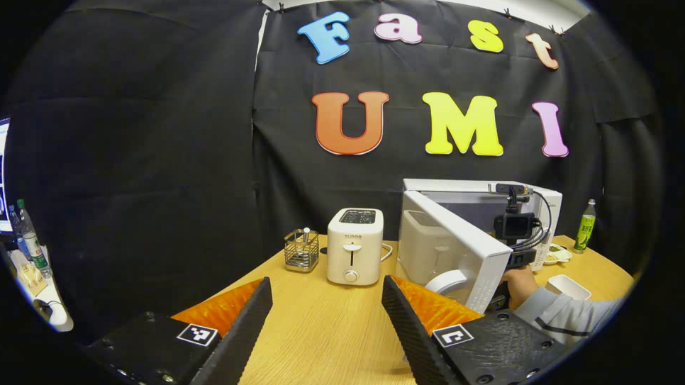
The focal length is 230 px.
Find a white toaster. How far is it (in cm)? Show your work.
Location: (357, 223)
Edge pixels: (327, 245), (381, 247)
Size in pixels = sqrt((381 - 327)^2 + (247 - 245)^2) = 54 px
Actual size: about 11.9 cm
Distance from the camera = focal length * actual size / size in pixels = 230 * 11.9 / 54 = 50.7 cm
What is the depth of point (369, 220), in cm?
51.8
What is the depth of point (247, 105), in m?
0.87
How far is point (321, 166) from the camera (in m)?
0.92
